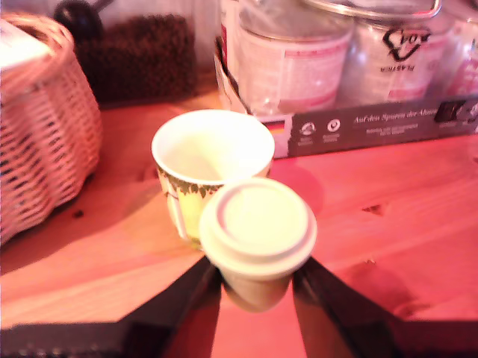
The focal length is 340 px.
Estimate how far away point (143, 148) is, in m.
0.35
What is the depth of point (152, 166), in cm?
32.7
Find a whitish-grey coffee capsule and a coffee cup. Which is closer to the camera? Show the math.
Whitish-grey coffee capsule: at (258, 227), depth: about 10.0 cm
Coffee cup: at (213, 149), depth: about 27.1 cm
Depths: 10.0 < 27.1
Closer: whitish-grey coffee capsule
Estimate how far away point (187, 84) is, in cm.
41.4
